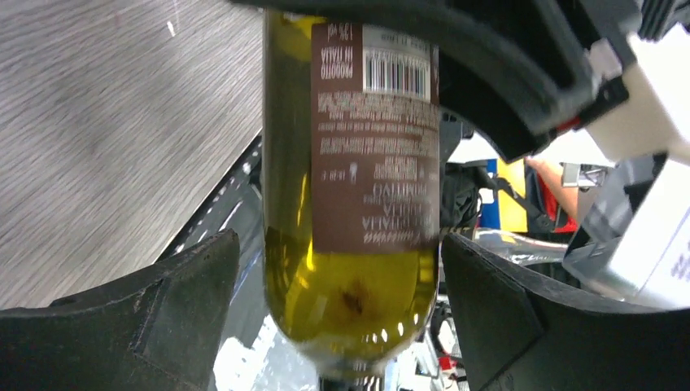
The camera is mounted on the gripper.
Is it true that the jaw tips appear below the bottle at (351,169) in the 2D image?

yes

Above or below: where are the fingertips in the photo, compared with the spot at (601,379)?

above

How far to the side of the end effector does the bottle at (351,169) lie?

right: 4 millimeters

